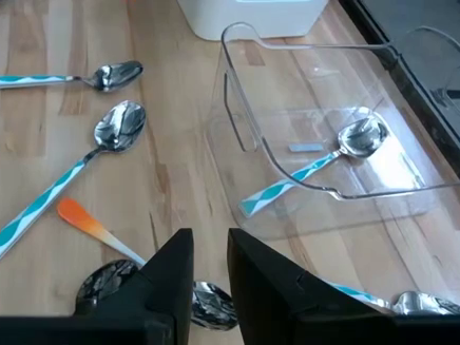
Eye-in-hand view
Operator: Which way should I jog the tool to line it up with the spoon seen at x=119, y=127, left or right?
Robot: left
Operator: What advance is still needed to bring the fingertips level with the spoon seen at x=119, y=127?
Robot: around 22.3 cm
